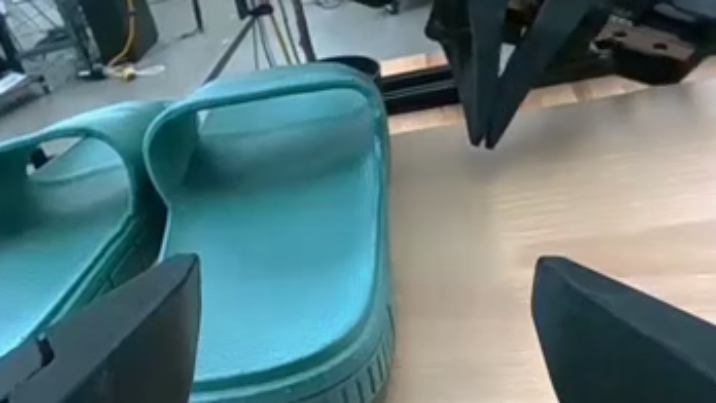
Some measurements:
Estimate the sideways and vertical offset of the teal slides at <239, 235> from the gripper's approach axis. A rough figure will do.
Move 0.03 m to the left and 0.05 m down.
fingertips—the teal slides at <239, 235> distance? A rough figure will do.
0.13 m from the fingertips.
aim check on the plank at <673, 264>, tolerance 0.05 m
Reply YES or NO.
NO.
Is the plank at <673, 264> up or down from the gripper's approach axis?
In the gripper frame, pointing straight at the plank at <673, 264> requires the gripper to move down.
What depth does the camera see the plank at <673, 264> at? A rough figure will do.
It's roughly 0.21 m from the lens.
